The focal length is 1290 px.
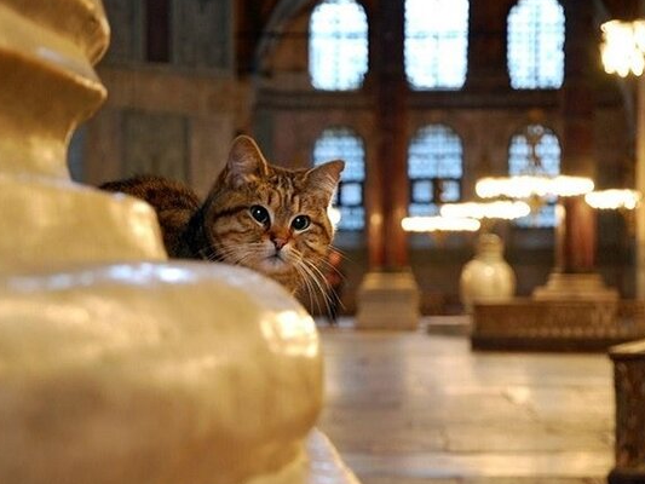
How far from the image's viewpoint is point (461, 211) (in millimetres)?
24230

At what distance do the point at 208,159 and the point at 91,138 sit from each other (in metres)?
2.27

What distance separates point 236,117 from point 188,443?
822 inches

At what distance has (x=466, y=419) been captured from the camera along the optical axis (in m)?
9.41

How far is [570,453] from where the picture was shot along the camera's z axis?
7.66m

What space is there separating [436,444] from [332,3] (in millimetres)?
30159

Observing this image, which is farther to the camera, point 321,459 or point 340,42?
point 340,42

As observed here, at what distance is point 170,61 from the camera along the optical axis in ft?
64.2

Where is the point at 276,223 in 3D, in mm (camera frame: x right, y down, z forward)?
(-124, -51, 3498)

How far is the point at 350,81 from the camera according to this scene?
122ft

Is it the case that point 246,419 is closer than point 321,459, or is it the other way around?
point 246,419

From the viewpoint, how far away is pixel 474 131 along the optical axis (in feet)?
119

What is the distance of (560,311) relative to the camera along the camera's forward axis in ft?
61.3

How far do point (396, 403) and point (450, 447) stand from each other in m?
2.68

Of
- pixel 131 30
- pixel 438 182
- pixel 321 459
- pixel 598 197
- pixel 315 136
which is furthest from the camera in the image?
pixel 315 136

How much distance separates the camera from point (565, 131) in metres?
22.0

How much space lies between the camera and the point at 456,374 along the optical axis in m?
13.9

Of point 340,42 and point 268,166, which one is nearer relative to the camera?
point 268,166

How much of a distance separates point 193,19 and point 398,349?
5898 millimetres

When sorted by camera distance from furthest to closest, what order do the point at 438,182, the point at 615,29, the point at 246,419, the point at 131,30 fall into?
the point at 438,182 → the point at 131,30 → the point at 615,29 → the point at 246,419

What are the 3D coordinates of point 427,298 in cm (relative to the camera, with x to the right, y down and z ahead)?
(284, 152, 3482)

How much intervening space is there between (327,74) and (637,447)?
104ft

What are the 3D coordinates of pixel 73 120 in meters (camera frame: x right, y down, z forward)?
(-0.20, -0.10, 1.06)
